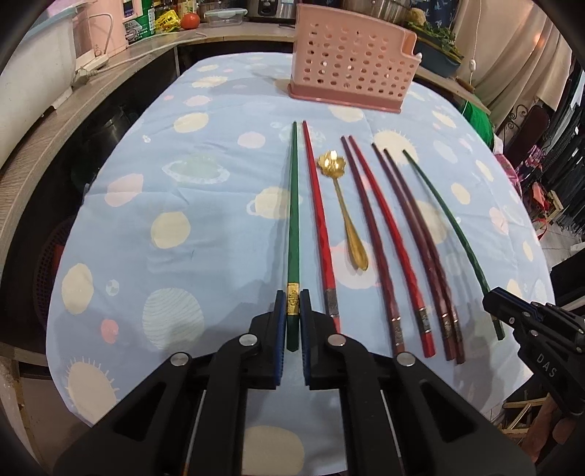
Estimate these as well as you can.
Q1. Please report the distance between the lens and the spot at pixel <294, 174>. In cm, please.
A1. Around 19.7 cm.

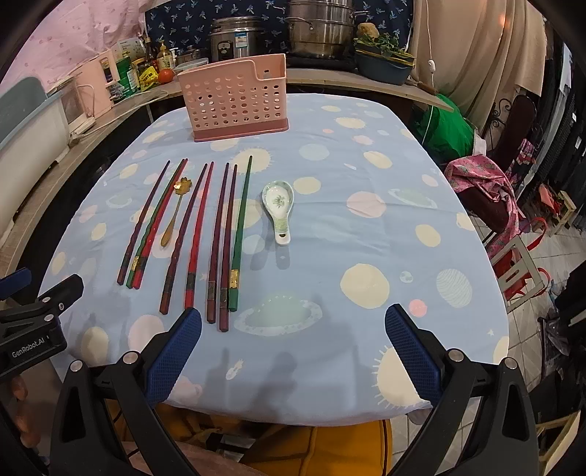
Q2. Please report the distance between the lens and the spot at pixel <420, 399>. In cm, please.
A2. Around 14.0 cm.

